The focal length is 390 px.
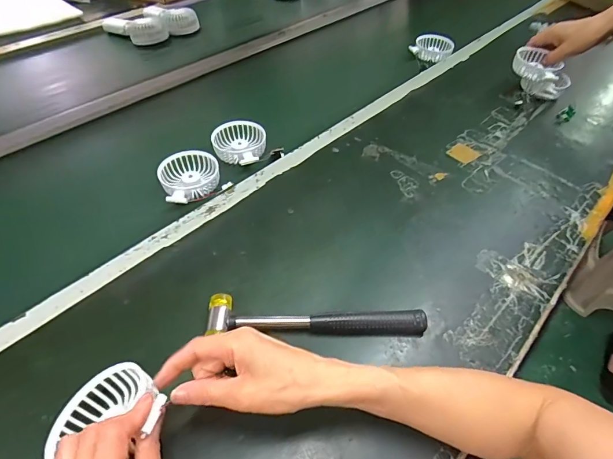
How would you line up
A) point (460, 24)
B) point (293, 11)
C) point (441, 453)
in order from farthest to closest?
point (460, 24) > point (293, 11) > point (441, 453)

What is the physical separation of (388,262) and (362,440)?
20.8 centimetres

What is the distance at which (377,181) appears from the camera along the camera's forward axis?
1.944 ft

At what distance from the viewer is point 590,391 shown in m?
1.058

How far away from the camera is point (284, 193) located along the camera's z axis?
56.2 centimetres

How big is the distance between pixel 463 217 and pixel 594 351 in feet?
3.016

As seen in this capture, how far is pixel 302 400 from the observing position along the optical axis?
307 mm

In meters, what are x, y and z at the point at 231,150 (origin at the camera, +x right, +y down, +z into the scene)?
(-0.125, -0.134, 0.657)

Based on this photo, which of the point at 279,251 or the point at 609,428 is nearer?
the point at 609,428

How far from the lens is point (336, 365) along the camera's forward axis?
0.330m

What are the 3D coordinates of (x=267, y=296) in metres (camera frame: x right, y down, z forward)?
(-0.046, 0.080, 0.458)

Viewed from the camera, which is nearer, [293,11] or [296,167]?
[296,167]

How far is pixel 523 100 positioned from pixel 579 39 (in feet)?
0.470

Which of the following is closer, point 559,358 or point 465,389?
point 465,389

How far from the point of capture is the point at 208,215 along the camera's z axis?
1.811 feet

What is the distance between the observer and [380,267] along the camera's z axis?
1.569 ft

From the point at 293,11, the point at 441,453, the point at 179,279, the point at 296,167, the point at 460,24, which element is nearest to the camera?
the point at 441,453

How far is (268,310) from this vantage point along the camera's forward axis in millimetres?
445

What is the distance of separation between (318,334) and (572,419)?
0.792ft

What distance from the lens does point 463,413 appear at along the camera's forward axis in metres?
0.318

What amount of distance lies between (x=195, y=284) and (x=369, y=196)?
274 millimetres

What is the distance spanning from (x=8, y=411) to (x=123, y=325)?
11.7 cm

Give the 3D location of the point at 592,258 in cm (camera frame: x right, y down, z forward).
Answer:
(91.9, 9.4, 119.7)
